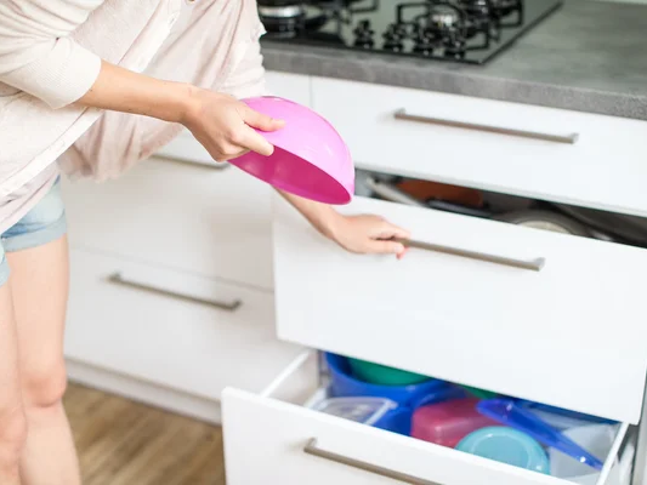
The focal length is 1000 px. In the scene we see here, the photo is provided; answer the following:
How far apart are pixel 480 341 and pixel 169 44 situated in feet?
2.05

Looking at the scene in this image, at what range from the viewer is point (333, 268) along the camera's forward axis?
5.10 ft

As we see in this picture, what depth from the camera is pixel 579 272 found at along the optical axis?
4.49ft

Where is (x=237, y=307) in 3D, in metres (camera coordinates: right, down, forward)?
(-0.16, 0.12, 1.81)

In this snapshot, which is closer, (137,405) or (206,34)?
(206,34)

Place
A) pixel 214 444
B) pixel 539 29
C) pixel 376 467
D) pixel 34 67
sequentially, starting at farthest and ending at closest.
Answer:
pixel 214 444 → pixel 539 29 → pixel 376 467 → pixel 34 67

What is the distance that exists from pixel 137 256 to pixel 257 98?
28.6 inches

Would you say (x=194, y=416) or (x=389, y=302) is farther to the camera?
(x=194, y=416)

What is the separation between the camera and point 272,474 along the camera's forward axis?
1.49 meters

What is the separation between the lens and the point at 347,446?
1393mm

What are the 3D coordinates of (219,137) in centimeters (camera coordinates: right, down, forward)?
(-12, -12, 113)

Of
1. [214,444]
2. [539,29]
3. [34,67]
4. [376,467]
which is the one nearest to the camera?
[34,67]

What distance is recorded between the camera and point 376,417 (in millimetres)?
1624

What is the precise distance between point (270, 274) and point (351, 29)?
445 mm

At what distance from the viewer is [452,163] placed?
1.48 m

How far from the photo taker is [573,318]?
4.60ft

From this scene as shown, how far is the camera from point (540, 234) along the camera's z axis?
137 centimetres

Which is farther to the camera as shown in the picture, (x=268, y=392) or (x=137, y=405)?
(x=137, y=405)

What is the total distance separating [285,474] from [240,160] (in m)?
0.47

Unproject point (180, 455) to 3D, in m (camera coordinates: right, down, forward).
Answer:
(-0.28, 0.41, 1.93)

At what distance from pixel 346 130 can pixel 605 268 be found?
45cm

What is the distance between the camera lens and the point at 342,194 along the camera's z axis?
4.45 ft

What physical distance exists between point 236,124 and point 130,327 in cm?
94
